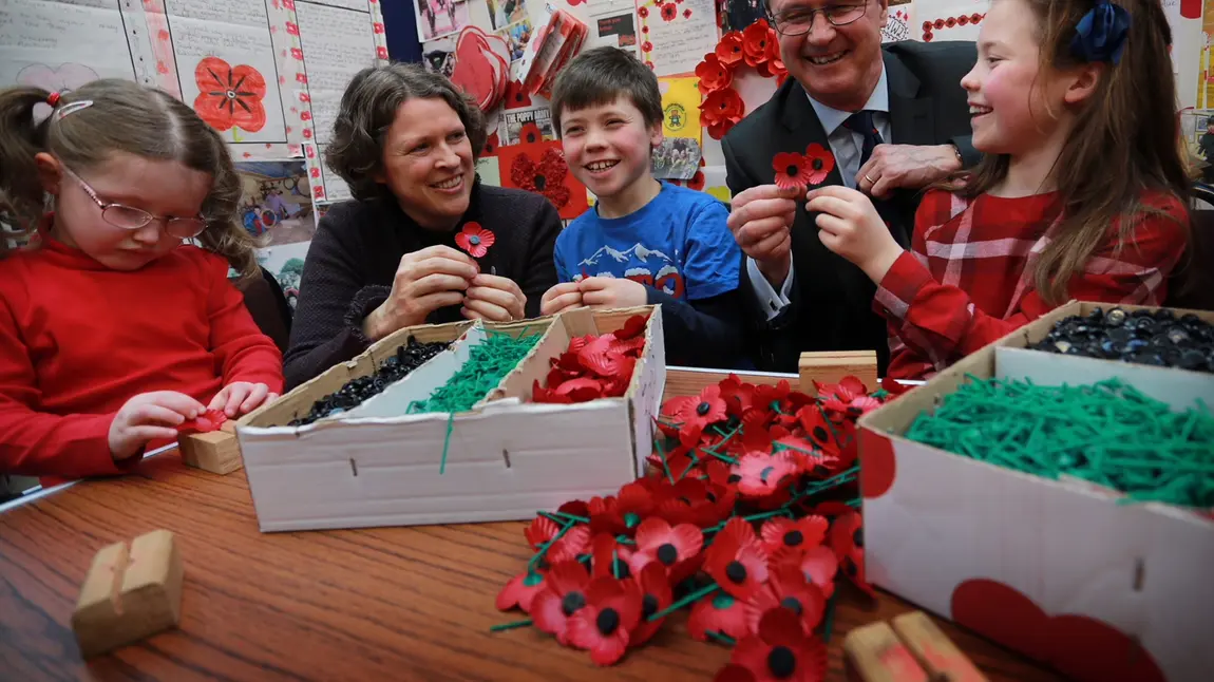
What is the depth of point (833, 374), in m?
0.94
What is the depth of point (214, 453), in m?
0.96
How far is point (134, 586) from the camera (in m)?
0.58
